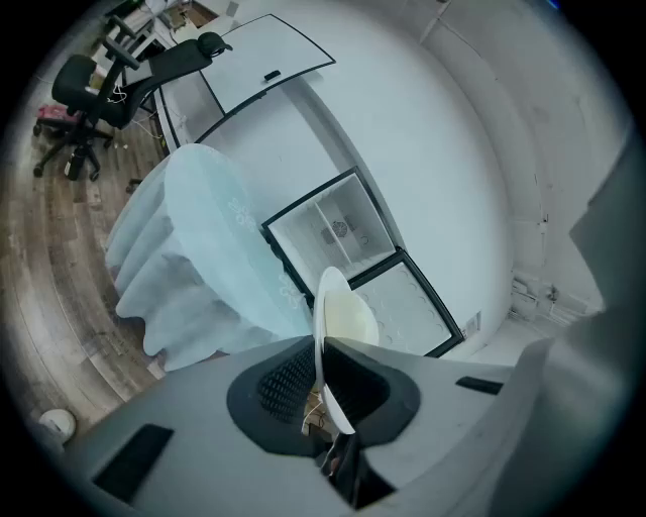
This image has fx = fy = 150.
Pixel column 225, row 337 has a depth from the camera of 302 millimeters.
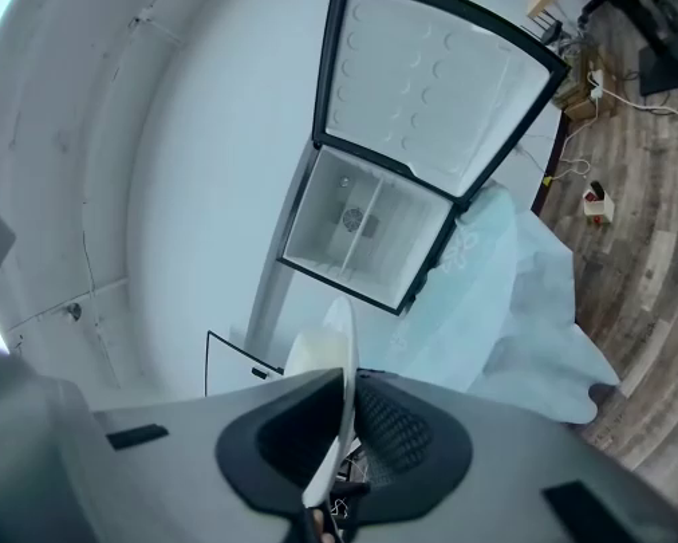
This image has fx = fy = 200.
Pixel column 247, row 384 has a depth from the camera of 1296 millimeters.
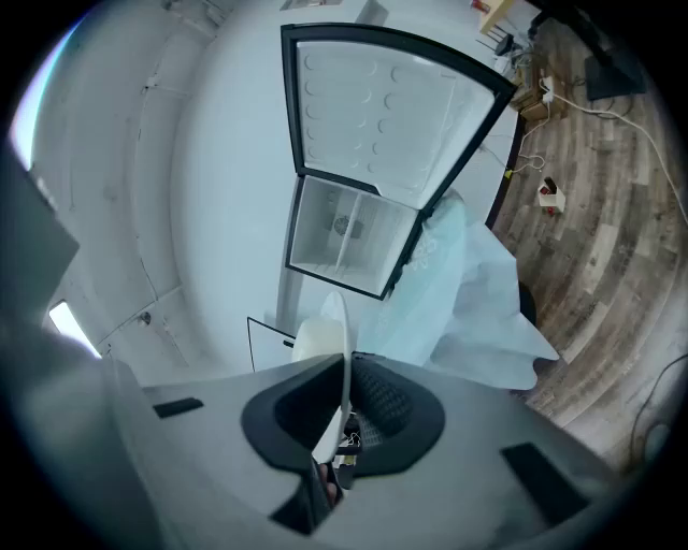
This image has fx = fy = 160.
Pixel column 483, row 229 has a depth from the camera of 282 millimeters.
